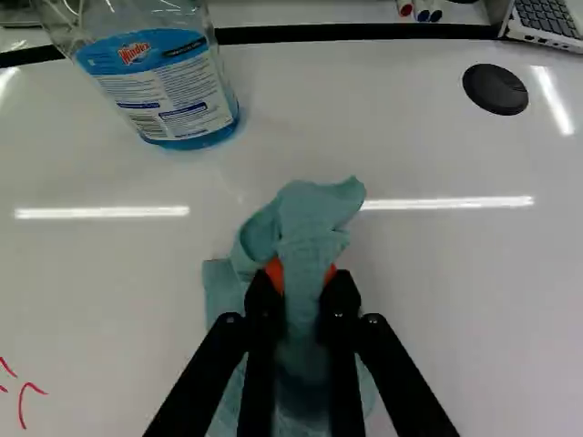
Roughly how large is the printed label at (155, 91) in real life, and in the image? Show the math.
Actual span: about 9.3 cm
Opposite edges: (136, 32), (172, 140)
Apparent span = sqrt((172 - 136)^2 + (140 - 32)^2) = 114 px
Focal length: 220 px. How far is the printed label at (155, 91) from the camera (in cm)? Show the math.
Depth = focal length * actual span / apparent span = 220 * 9.3 / 114 = 17.9 cm
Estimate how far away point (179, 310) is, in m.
0.20
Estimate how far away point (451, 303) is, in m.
0.21
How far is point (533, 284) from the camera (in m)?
0.21
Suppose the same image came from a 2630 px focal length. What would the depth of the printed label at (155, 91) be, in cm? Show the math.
Depth = focal length * actual span / apparent span = 2630 * 9.3 / 114 = 214.6 cm
